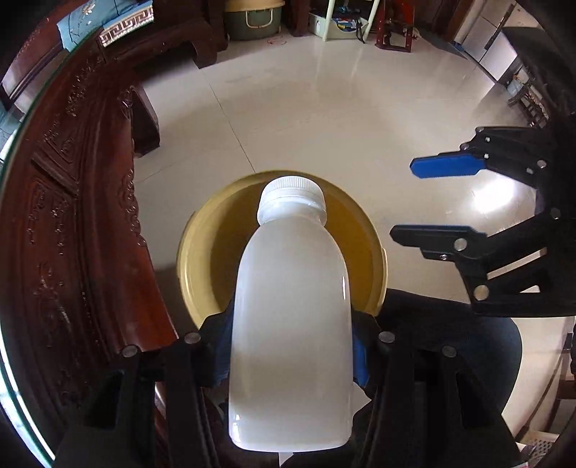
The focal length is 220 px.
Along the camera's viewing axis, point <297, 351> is 73 mm out.
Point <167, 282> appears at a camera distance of 522 mm.
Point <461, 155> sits 108 mm from the camera.
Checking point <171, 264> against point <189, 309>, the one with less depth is point <189, 309>.
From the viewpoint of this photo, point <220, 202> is 300 mm away.
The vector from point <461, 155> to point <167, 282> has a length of 628 mm.
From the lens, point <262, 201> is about 123 mm away.
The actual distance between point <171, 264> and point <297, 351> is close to 563 mm.
